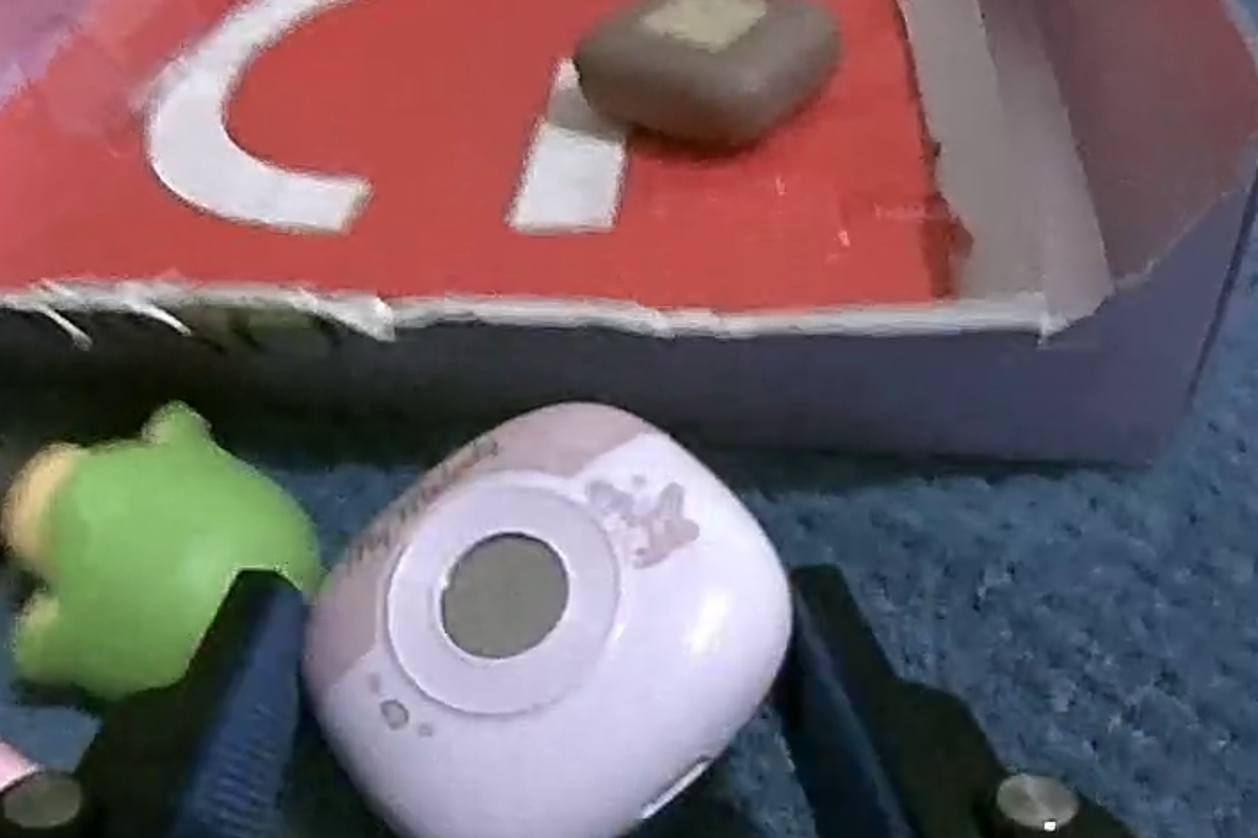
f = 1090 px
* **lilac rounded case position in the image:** column 547, row 682
